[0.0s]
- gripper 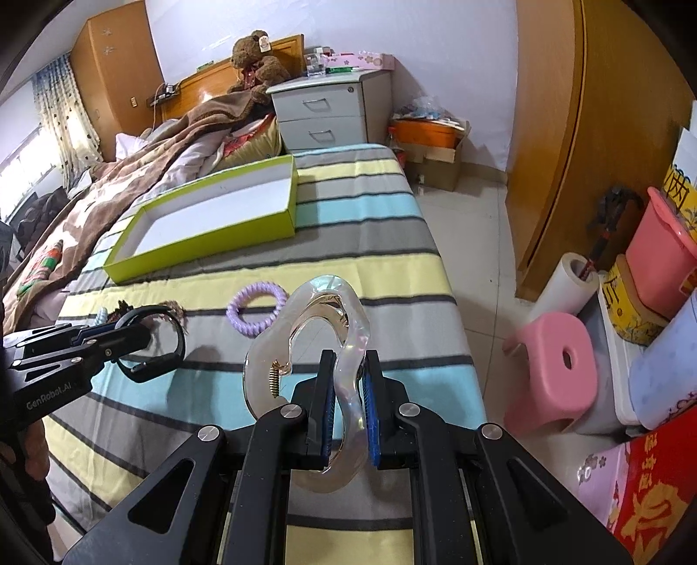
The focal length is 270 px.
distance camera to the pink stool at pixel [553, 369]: 0.430 m
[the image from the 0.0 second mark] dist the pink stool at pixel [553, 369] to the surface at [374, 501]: 0.534 m
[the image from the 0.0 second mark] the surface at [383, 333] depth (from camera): 0.185 m
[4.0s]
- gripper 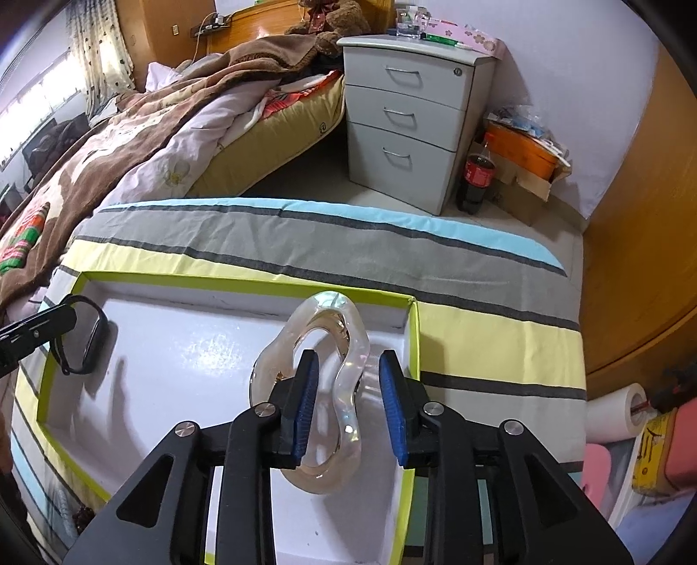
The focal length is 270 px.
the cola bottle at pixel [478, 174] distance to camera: 0.742 m
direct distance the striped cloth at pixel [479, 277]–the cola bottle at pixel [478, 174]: 0.760 m
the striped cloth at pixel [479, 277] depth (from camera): 0.172 m
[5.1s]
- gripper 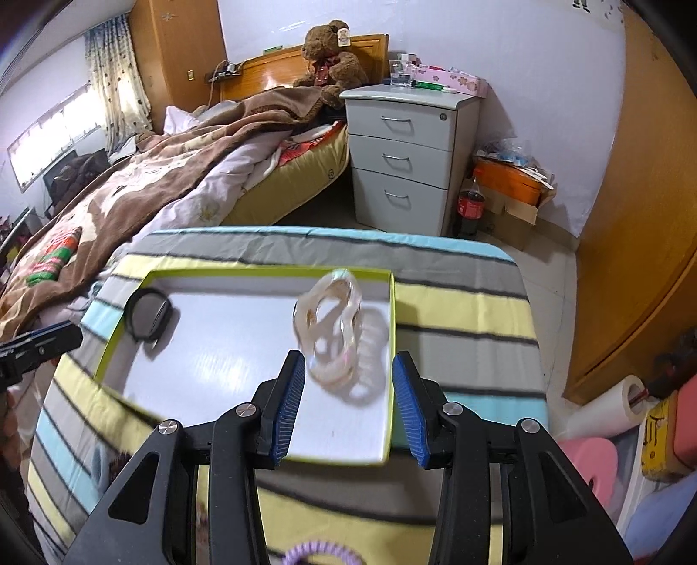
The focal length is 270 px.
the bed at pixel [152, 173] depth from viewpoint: 0.796 m
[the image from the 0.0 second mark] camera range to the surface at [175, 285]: 0.248 m
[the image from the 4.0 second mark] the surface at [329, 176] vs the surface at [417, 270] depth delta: 0.842 m
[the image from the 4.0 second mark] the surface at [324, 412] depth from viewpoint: 0.132 m
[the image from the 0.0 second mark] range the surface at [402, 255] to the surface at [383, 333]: 0.079 m
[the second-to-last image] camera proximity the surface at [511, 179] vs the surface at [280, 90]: the surface at [280, 90]
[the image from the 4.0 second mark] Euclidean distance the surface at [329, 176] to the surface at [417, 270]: 0.964 m
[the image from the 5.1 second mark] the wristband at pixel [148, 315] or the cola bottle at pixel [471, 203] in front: the wristband
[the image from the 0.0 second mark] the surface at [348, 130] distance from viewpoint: 0.899 m
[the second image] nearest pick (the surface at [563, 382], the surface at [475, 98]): the surface at [563, 382]
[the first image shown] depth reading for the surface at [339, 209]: 0.289 m
